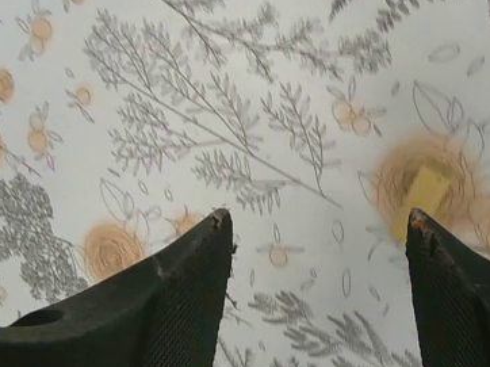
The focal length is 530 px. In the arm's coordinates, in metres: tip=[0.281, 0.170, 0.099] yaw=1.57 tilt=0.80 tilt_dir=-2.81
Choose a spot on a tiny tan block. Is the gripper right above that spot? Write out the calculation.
Tiny tan block: at (428, 190)
Going straight down, the gripper lands at: (384, 171)
Gap right in the image ≈ 0.022 m
Gap up in the image ≈ -0.003 m
Image right, in the arm's axes = (cos(yaw), sin(yaw)) = (cos(1.57), sin(1.57)) = (0.001, 1.000)
Image up, in the arm's axes = (-sin(yaw), cos(yaw)) = (-1.000, 0.001)
Move = gap right * image right + gap up * image up = 0.022 * (0.001, 1.000) + (-0.003) * (-1.000, 0.001) = (0.003, 0.022) m
New position = tip + move = (0.281, 0.170) + (0.003, 0.022) = (0.284, 0.192) m
Distance to move = sqrt(0.003^2 + 0.022^2) = 0.022 m
Lined up (within 0.02 m)? 0.022 >= 0.02, so no
